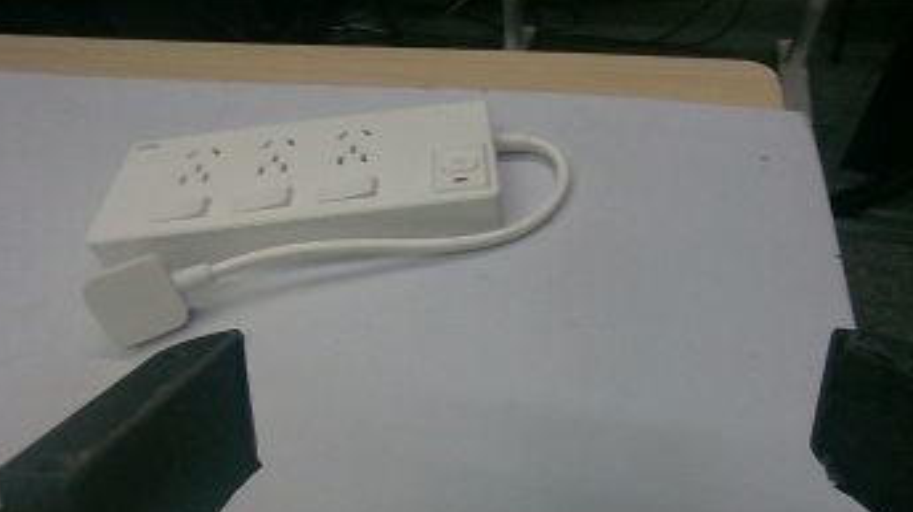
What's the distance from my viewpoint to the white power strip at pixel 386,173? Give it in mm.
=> The white power strip at pixel 386,173 is at a depth of 300 millimeters.
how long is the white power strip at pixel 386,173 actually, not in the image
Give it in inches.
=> In the real world, the longest dimension of the white power strip at pixel 386,173 is about 8.3 inches.
